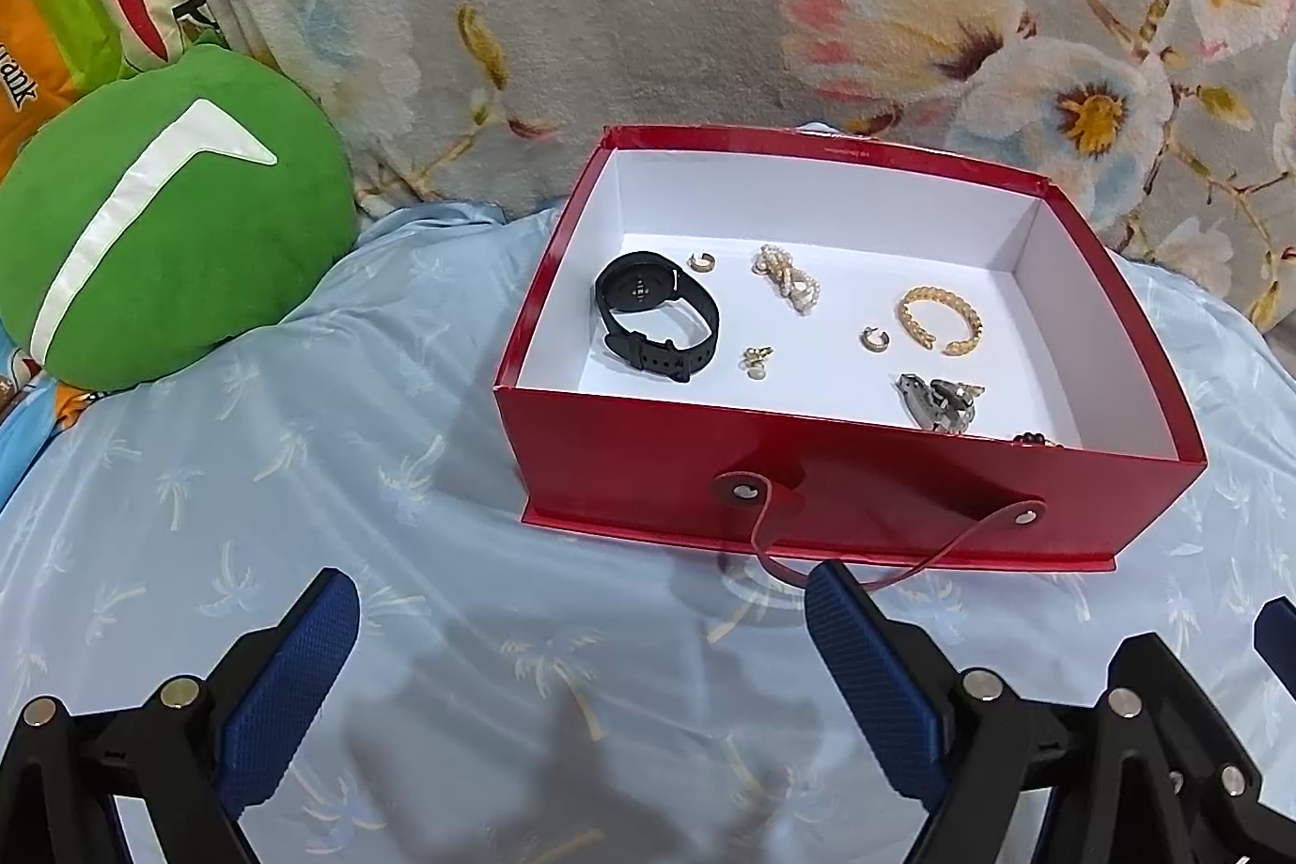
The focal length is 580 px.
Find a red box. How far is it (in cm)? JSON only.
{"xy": [621, 450], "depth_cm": 21.7}
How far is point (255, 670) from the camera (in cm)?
7.2
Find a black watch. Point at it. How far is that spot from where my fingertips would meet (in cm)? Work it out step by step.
Where the fingertips would meet: pixel (575, 553), depth ≈ 13.1 cm
Black watch: pixel (642, 281), depth ≈ 33.6 cm
Forward = object depth − fingertip depth = 33.6 − 13.1 = 20.5 cm
Right of the fingertips ≈ 3.9 cm
Down from the fingertips ≈ -10.6 cm
Total distance = √(forward² + right² + down²) = √(20.5² + 3.9² + (-10.6)²) = 23.4 cm
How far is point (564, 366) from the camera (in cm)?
29.5
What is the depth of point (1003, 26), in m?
0.249
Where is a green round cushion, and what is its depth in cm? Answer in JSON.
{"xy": [166, 217], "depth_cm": 35.7}
